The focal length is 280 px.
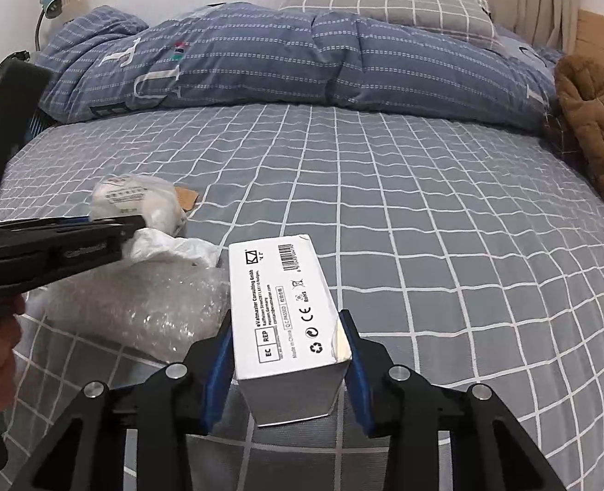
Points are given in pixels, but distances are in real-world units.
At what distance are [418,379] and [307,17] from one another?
2.217 feet

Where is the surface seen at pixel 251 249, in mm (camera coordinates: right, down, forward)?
(-23, 2, 129)

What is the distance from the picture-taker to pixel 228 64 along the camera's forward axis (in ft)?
1.64

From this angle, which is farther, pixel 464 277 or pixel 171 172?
pixel 171 172

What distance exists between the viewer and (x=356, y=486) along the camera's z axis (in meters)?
0.10

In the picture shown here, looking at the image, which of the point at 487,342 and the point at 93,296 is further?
the point at 487,342

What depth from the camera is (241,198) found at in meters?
0.30

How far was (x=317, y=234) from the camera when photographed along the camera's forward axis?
253 millimetres

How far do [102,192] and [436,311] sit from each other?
0.869 ft

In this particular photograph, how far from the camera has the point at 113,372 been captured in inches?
5.81

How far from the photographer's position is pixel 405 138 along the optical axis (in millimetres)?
457

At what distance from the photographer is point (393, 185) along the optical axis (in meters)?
0.33

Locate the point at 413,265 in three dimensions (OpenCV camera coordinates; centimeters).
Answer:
(9.3, 1.7, 22.4)

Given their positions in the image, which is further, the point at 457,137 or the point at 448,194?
the point at 457,137

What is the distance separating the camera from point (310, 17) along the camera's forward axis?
478 mm

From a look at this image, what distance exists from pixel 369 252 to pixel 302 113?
407 millimetres

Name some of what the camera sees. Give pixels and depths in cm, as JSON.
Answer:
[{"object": "white cardboard box", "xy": [284, 308], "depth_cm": 10.4}, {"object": "small brown card", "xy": [186, 197], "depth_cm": 29.4}]

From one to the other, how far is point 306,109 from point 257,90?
0.374 feet
